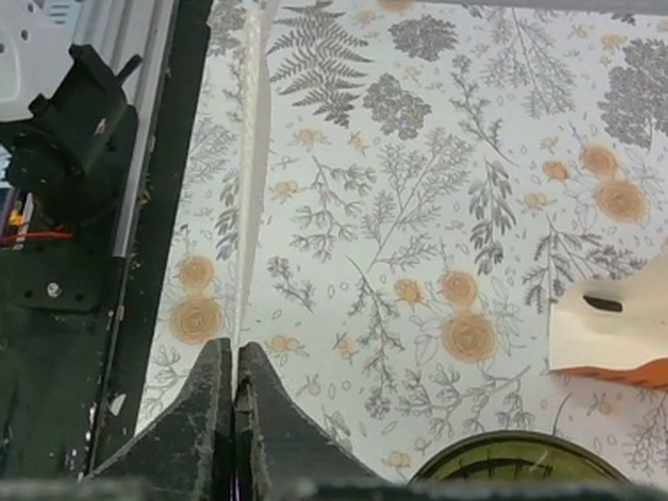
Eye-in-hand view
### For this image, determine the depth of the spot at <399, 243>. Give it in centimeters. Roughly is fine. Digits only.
56

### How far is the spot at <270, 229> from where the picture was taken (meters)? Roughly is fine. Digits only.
0.56

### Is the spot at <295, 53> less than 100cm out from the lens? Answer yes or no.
Yes

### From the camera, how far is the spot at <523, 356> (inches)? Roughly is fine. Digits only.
21

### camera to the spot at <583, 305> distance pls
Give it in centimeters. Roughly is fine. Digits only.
53

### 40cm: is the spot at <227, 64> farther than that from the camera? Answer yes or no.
Yes

